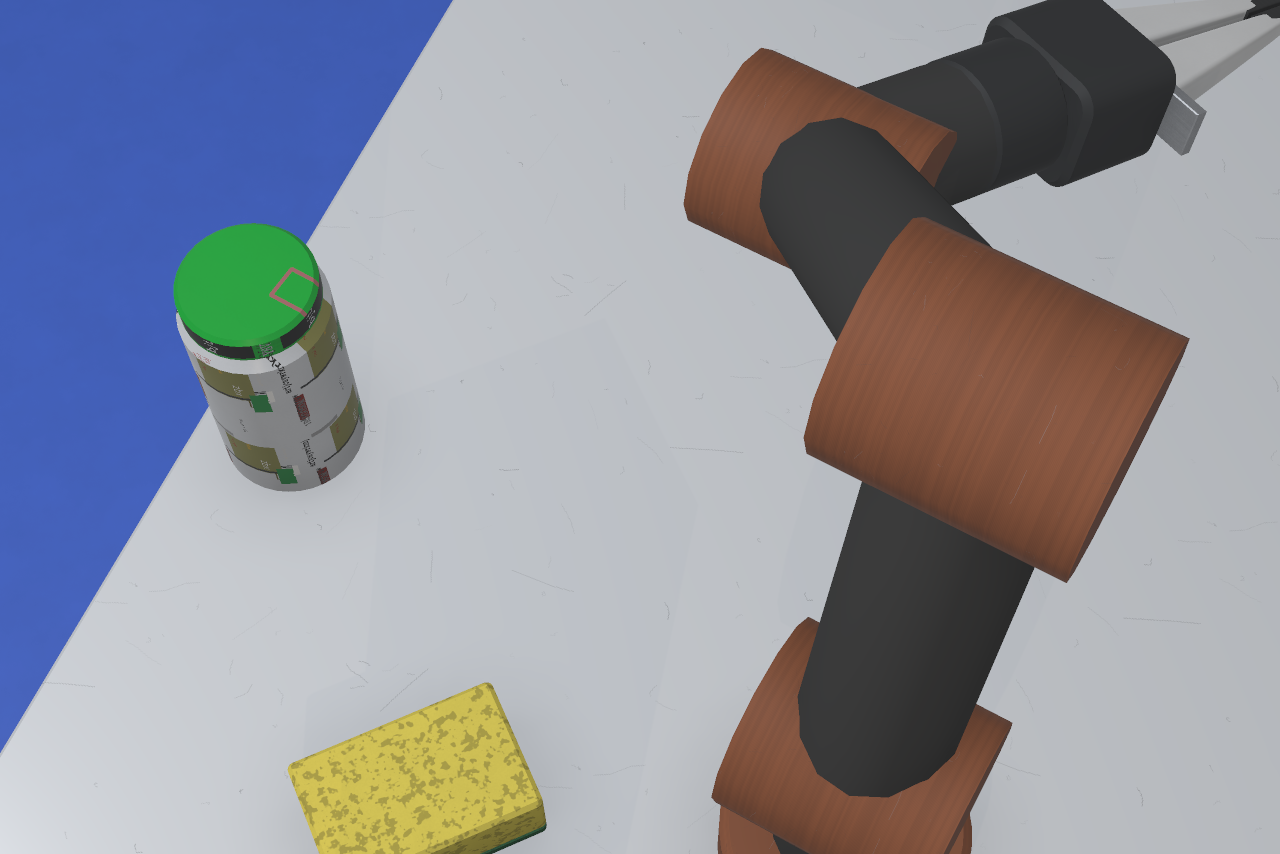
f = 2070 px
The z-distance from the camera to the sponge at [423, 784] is 854 millimeters.
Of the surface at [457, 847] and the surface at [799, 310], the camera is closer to the surface at [457, 847].
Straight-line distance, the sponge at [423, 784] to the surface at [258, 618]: 128 millimeters.
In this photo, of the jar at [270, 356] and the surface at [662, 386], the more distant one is the surface at [662, 386].
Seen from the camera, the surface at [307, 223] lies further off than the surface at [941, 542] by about 1516 millimeters.
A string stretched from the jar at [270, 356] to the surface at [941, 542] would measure 344 millimeters.
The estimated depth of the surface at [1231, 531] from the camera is 945 millimeters.
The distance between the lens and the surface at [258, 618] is 930 millimeters.
